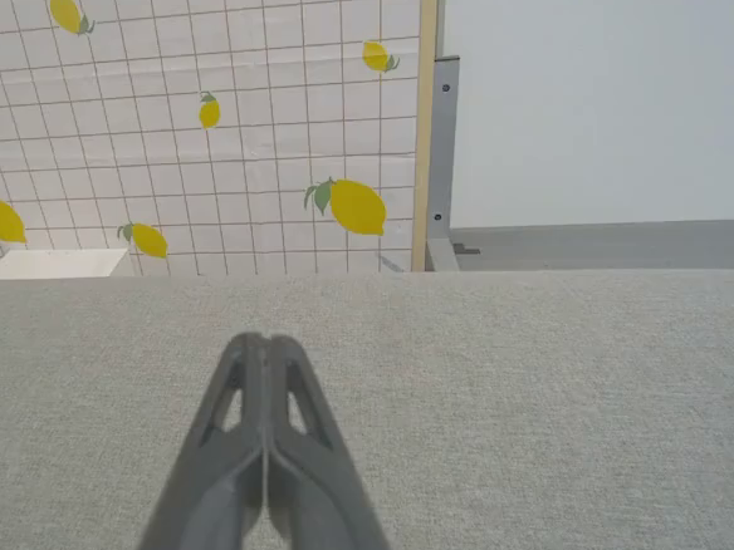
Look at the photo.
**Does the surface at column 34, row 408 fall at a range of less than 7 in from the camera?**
No

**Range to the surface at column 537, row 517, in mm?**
About 256 mm

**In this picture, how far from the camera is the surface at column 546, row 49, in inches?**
About 40.1 in

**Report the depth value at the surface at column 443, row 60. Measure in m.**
About 0.999 m

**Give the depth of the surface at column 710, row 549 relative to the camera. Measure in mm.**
About 248 mm

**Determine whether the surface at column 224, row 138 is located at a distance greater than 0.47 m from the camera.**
Yes

